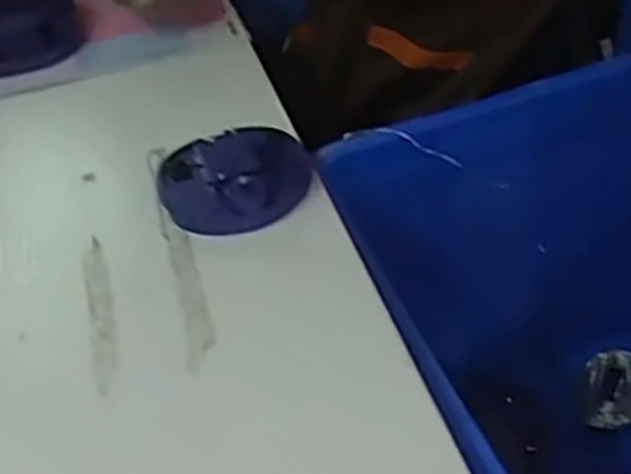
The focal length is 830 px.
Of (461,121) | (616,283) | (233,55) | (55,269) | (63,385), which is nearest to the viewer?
(63,385)

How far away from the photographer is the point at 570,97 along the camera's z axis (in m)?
0.72

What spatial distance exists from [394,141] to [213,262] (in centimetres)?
19.4

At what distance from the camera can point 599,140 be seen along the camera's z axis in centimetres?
79.6

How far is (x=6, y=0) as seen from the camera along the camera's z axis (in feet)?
2.70

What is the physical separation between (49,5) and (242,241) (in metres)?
0.42

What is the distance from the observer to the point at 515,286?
83.4 centimetres

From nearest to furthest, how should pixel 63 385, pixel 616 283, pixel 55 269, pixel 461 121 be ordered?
pixel 63 385
pixel 55 269
pixel 461 121
pixel 616 283

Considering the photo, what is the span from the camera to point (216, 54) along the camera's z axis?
779mm

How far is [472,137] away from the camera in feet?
2.23

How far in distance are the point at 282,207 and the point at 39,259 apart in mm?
162

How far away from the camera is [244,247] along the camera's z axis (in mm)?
541

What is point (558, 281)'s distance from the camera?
88.0 cm

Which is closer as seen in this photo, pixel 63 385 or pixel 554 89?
pixel 63 385

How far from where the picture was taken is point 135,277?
539 millimetres

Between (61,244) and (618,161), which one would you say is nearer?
(61,244)

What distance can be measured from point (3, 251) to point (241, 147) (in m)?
0.17

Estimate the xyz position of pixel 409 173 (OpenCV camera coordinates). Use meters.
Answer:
(0.076, -0.052, 0.669)

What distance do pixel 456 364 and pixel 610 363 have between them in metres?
0.16

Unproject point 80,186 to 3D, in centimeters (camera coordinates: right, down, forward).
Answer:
(-17.1, -3.7, 62.3)

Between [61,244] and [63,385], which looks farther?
[61,244]

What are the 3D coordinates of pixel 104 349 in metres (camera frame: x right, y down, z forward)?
(-0.120, 0.065, 0.490)

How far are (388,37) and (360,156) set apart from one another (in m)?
0.30
